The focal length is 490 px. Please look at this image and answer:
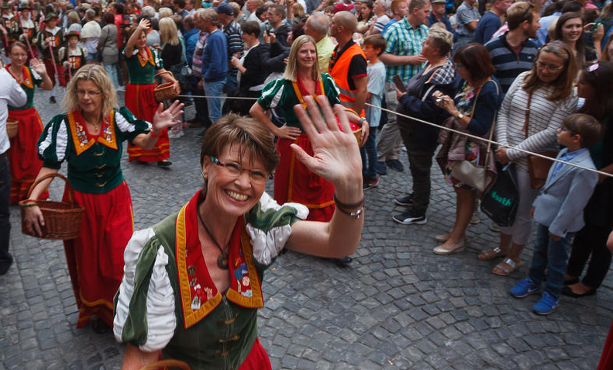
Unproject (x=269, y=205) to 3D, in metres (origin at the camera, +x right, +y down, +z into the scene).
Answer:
(-0.17, 0.08, 2.10)

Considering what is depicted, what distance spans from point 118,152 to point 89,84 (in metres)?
0.57

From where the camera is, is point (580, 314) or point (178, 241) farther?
point (580, 314)

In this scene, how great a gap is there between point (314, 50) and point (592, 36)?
406 centimetres

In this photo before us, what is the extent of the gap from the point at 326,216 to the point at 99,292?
7.56ft

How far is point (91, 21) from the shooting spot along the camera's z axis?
9.80 meters

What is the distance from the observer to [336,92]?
4614 mm

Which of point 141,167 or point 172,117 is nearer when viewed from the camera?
point 172,117

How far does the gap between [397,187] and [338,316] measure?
2900 mm

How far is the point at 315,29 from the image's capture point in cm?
549

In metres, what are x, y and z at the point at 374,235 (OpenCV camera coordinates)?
(0.68, 0.51, 5.36)

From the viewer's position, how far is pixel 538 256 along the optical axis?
443 cm

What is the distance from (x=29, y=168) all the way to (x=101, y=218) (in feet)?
9.55

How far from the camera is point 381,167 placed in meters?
7.08

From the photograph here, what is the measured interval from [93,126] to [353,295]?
256 centimetres

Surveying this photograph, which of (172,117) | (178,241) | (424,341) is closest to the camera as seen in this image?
(178,241)

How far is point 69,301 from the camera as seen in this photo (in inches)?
157

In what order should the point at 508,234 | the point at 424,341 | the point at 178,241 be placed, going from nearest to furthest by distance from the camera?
the point at 178,241 < the point at 424,341 < the point at 508,234

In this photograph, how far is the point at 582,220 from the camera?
13.3 feet

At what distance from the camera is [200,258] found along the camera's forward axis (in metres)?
1.83

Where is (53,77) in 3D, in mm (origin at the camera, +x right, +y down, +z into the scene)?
(-5631, -2365, 9976)

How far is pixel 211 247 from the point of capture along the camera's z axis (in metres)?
1.93

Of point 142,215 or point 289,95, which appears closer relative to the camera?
point 289,95
